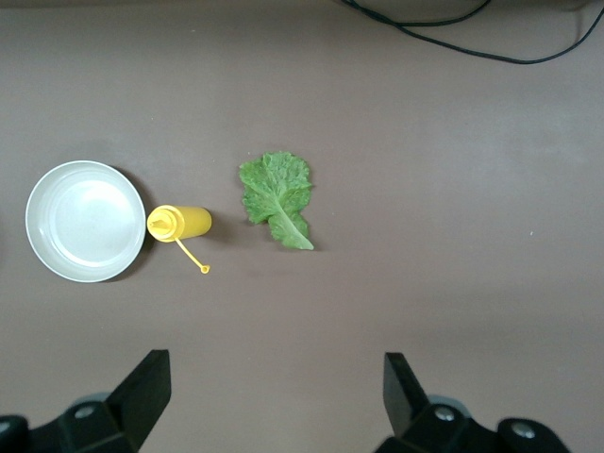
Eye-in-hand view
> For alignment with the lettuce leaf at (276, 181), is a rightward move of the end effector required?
no
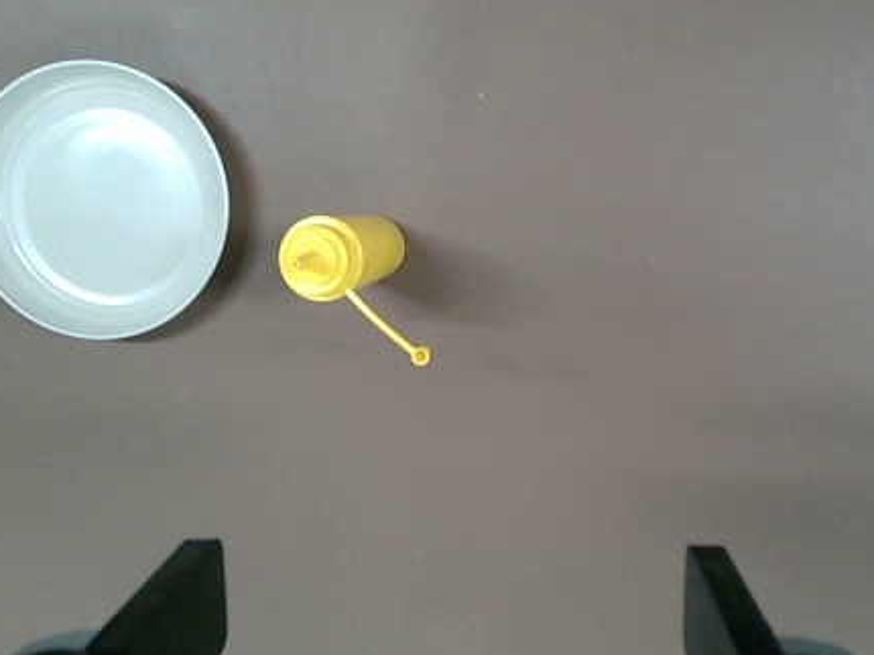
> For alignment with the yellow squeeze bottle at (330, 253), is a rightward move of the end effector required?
no
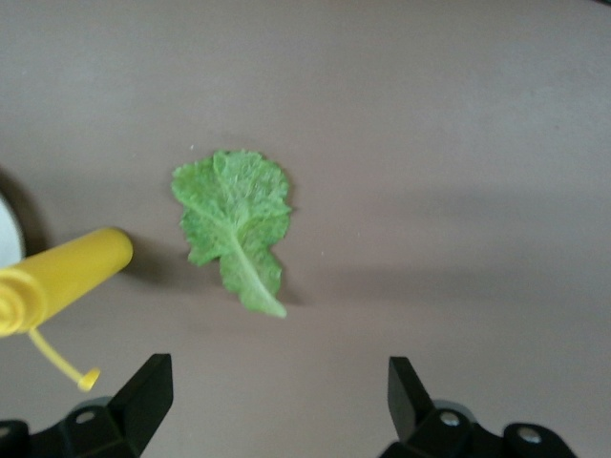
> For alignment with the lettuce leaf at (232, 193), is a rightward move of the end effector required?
no
